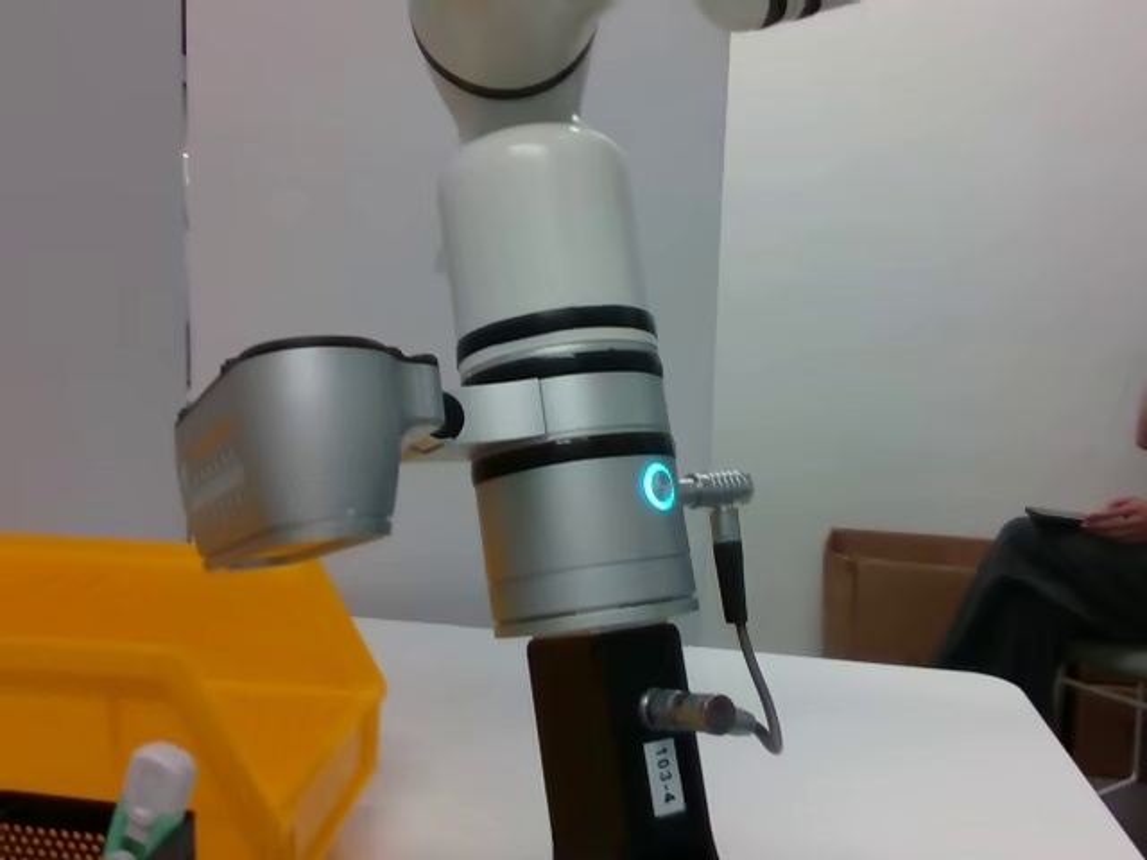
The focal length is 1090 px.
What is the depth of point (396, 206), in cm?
82.3
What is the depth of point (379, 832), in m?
0.492
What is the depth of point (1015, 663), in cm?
213.8
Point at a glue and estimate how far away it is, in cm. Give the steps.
Location: (149, 796)
Edge pixels: (121, 796), (186, 816)
Size in pixels = √((186 - 121)² + (816 - 796)²) = 68 px
True size ≈ 1.6 cm
Depth = focal length × true size / size in pixels = 1090 × 1.6 / 68 = 25.6 cm
